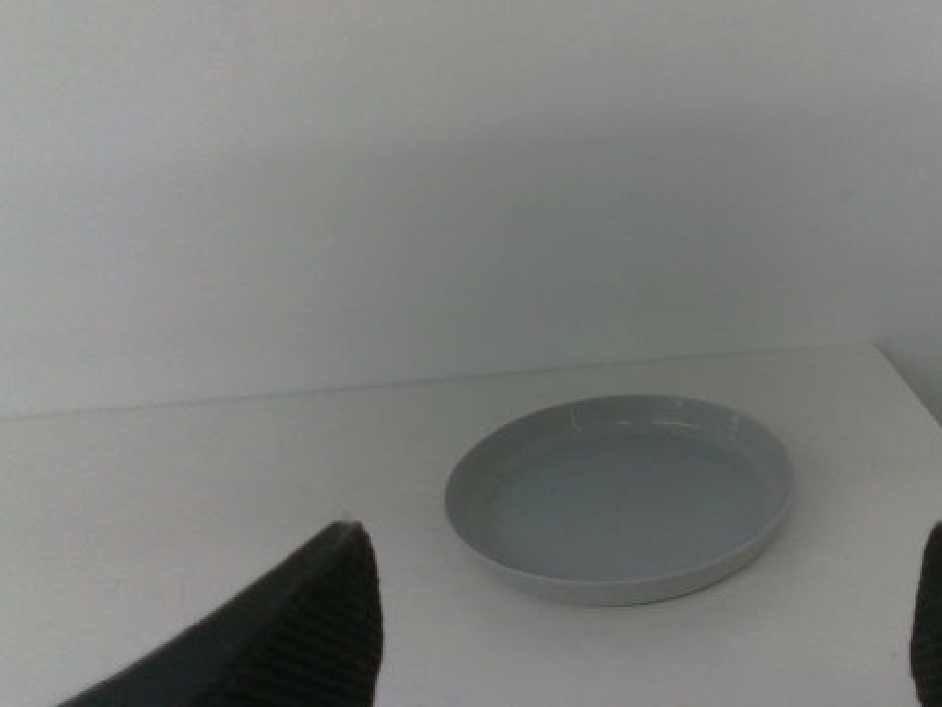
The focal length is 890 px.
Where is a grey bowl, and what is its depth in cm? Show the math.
Position in the image: (621, 493)
Endpoints: (446, 499), (787, 499)
Size in the image = 787 - 446 = 341 px
True size ≈ 17.9 cm
Depth = focal length * true size / size in the image = 890 * 17.9 / 341 = 46.7 cm
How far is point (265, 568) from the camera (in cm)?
45.5
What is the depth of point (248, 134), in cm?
58.9
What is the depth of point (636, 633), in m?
0.397
